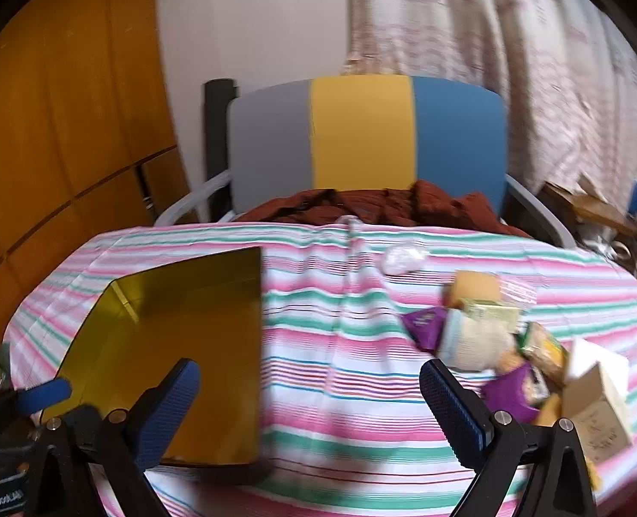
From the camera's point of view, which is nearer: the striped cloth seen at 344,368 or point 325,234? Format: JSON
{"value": "striped cloth seen at 344,368"}
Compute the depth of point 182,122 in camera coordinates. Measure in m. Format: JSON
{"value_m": 1.246}
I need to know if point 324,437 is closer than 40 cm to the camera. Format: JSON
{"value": true}
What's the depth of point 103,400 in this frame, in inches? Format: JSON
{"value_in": 8.2}
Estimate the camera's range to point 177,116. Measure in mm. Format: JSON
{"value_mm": 1224}
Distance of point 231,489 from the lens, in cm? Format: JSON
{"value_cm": 14.0}
